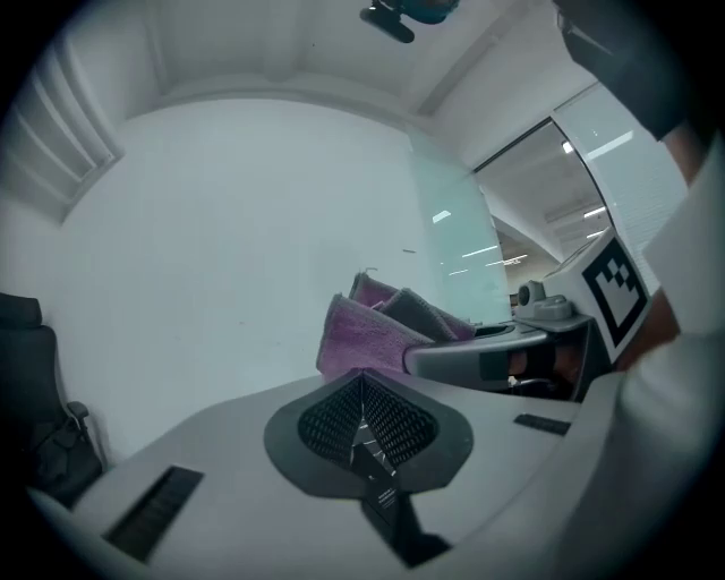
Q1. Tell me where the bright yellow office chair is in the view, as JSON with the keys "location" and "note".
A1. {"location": "left edge", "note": "The office chair is black, not bright yellow."}

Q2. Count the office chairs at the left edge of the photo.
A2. One office chair

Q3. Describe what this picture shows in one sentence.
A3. A fisheye view from a gripper with black textured fingers shows folded cloth in front of a white wall, with an office chair on the left and a glass panel on the right.

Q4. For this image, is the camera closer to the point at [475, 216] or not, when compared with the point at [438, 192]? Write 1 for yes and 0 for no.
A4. 0

